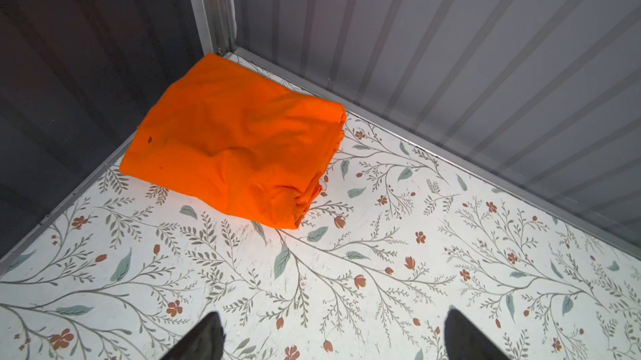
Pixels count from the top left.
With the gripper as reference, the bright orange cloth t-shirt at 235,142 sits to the left.
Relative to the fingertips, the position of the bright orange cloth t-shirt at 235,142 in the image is higher.
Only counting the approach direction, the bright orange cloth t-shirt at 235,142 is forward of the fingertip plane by 254mm.
